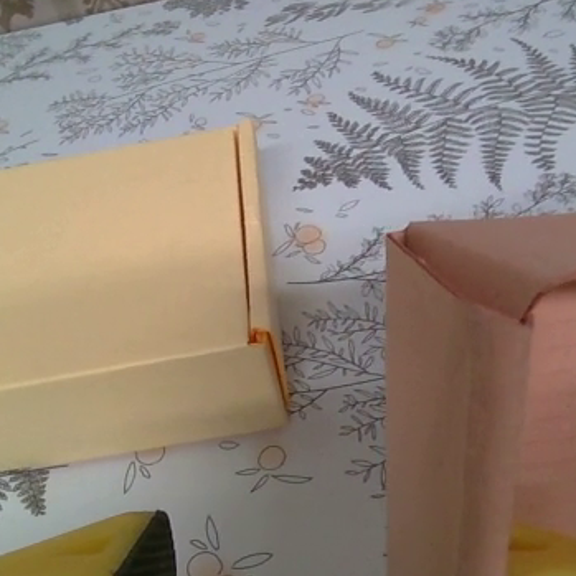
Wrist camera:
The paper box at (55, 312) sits 5 inches from the gripper's fingertips.
